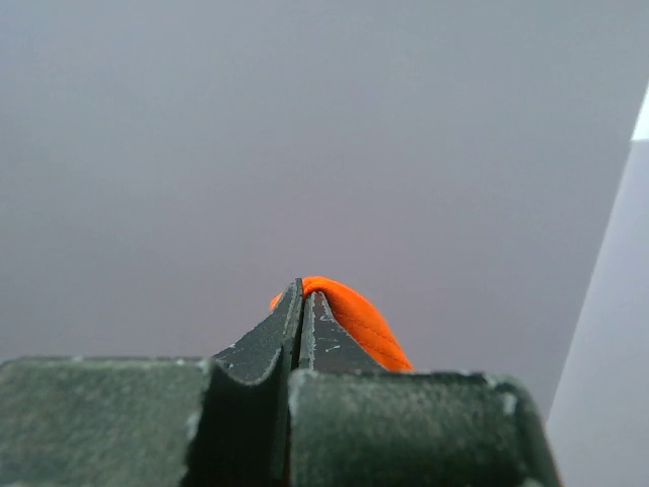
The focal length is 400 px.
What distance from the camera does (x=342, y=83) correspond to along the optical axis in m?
0.602

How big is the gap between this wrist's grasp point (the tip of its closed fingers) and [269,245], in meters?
0.487

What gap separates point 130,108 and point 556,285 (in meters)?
0.839

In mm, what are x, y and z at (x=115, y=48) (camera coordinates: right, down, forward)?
(-276, -263, 522)

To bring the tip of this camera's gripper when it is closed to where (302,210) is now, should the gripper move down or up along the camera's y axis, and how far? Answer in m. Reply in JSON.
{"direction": "up", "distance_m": 0.074}

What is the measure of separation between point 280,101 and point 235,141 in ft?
0.290

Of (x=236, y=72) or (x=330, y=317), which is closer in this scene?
(x=330, y=317)

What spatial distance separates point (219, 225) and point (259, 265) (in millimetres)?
87

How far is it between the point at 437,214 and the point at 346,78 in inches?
10.85

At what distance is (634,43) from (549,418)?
779 mm

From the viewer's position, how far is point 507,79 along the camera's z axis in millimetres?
664

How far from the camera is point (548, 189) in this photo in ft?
2.442

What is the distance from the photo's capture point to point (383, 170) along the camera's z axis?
65.1cm

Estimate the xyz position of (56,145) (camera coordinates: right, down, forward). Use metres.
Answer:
(-0.359, -0.135, 0.528)

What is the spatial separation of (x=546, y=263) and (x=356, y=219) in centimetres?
42.1

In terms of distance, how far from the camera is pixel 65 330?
57.1cm

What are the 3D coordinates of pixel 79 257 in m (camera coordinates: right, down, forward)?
(-0.349, 0.016, 0.563)

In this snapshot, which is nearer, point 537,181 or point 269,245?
point 269,245

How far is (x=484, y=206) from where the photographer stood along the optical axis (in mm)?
717

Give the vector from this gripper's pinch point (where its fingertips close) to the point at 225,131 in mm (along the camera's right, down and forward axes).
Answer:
(-136, -185, 429)

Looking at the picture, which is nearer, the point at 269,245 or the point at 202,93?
the point at 202,93

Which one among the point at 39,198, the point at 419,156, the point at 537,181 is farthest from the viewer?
the point at 537,181

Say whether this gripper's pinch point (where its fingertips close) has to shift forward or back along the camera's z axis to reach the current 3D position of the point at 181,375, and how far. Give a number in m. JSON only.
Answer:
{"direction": "back", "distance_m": 0.116}

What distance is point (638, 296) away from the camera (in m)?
0.743

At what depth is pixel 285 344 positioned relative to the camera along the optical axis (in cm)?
8.9

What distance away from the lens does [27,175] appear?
20.71 inches

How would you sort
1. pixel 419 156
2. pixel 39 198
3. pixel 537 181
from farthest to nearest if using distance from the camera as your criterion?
pixel 537 181
pixel 419 156
pixel 39 198
